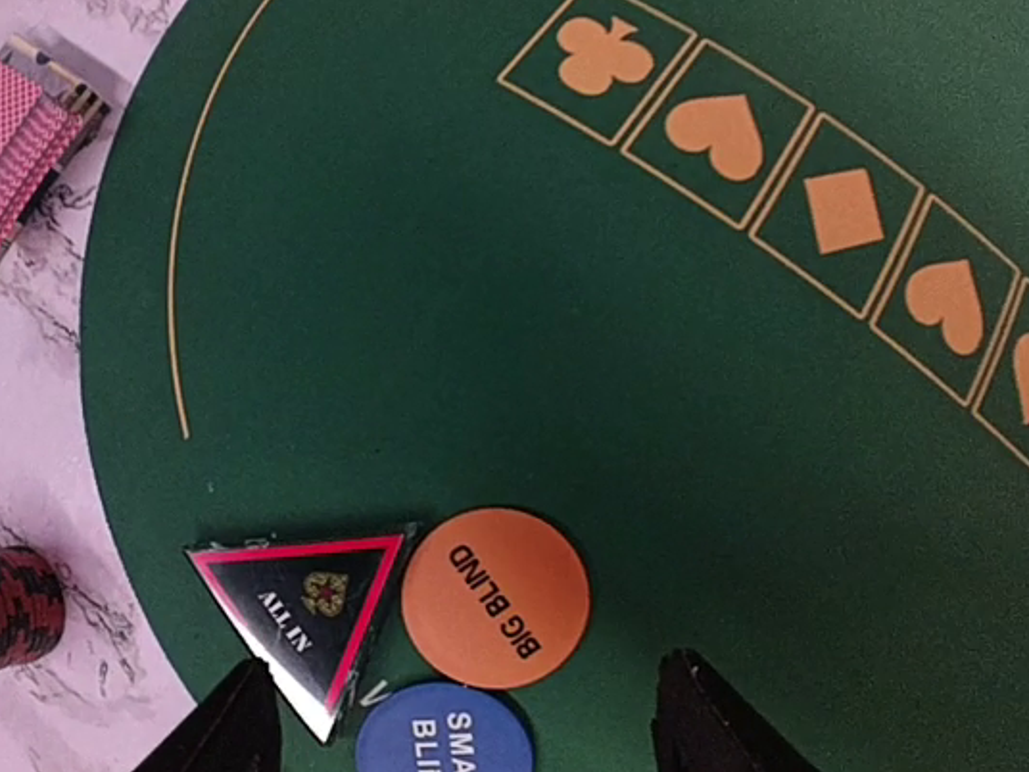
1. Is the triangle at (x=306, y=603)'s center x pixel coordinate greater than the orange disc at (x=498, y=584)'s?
no
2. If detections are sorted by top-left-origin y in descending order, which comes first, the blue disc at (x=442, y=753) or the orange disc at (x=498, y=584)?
the blue disc
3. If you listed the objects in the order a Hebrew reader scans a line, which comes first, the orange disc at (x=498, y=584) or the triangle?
the orange disc
